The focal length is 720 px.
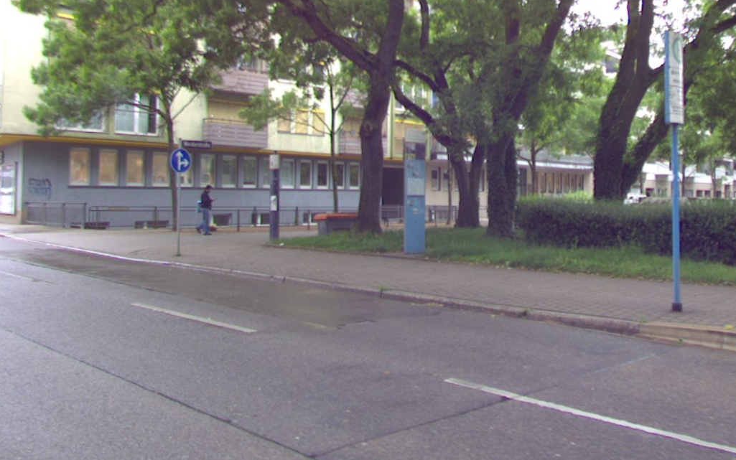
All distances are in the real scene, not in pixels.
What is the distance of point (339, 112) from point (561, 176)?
32.2m

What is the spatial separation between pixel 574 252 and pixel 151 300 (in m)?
9.18

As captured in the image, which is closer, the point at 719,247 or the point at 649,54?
the point at 719,247

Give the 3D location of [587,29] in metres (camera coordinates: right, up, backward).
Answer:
(6.80, 6.04, -21.15)

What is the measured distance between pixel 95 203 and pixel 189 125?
572 centimetres

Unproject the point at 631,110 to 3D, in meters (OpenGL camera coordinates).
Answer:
(7.51, 3.29, -19.44)

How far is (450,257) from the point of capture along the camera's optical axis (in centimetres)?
1516

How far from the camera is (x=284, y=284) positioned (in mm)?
13440

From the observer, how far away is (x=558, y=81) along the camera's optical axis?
16543 millimetres

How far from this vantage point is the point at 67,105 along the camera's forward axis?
85.1 feet

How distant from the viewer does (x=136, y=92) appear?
3049cm

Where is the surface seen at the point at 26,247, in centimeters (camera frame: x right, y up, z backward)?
(-998, -42, -2304)

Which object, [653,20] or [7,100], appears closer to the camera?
[653,20]

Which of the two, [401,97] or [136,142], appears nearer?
[401,97]

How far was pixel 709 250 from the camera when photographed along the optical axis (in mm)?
13250

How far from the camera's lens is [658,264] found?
1236 centimetres

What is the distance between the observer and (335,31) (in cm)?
2399

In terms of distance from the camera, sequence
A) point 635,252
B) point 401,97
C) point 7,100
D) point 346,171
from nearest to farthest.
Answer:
point 635,252 < point 401,97 < point 7,100 < point 346,171

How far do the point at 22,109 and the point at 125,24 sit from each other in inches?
516

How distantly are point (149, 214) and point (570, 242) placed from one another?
88.1 ft

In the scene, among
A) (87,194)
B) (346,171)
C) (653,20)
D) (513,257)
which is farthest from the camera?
(346,171)

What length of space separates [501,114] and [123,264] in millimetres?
9455

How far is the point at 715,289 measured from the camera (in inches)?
399
